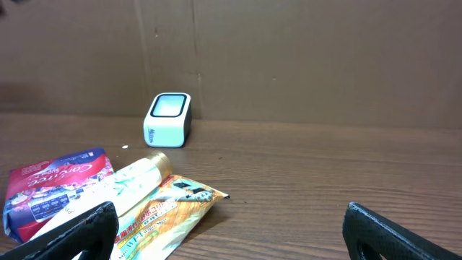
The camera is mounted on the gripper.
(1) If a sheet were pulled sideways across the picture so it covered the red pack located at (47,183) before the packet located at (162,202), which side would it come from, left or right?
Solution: Left
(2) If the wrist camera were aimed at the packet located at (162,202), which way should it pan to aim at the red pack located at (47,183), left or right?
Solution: Left
